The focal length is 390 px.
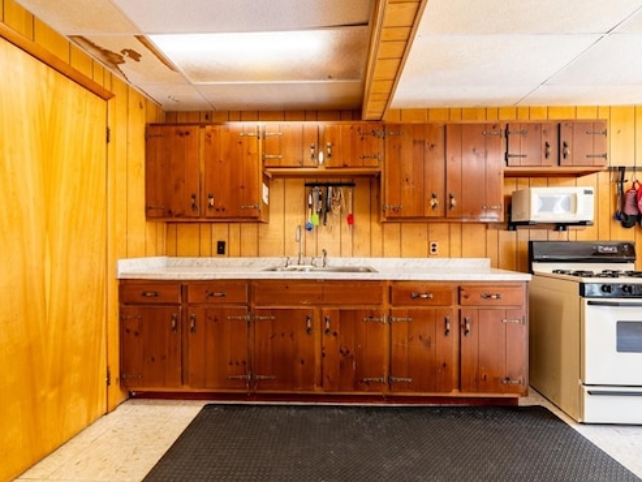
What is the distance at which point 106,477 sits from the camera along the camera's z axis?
6.29ft

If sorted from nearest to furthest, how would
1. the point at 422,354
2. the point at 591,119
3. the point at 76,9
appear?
1. the point at 76,9
2. the point at 422,354
3. the point at 591,119

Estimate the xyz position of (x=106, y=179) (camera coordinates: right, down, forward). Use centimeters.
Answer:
(-140, -40, 270)

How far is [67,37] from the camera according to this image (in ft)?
7.84

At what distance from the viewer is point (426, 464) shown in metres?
1.94

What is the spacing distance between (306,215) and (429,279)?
1228 millimetres

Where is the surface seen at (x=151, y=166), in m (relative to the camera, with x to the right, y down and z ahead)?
(-1.32, -0.58, 3.20)

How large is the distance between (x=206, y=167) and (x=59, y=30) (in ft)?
3.80

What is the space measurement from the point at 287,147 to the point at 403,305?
1.48m

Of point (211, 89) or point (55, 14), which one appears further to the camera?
point (211, 89)

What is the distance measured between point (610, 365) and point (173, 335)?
287 cm

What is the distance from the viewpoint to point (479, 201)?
9.81 feet

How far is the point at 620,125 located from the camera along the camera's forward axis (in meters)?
3.23

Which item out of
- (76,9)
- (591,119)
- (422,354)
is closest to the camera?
(76,9)

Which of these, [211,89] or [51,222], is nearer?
[51,222]

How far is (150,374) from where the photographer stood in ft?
9.20

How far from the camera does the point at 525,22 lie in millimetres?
2097

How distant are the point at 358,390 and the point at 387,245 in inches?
48.4

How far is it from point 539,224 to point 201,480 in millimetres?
3019

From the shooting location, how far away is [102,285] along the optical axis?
8.73 feet

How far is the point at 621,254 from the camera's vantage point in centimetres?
307

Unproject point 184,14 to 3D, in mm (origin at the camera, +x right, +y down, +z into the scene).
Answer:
(-700, -1163, 2146)

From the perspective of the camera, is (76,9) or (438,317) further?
(438,317)
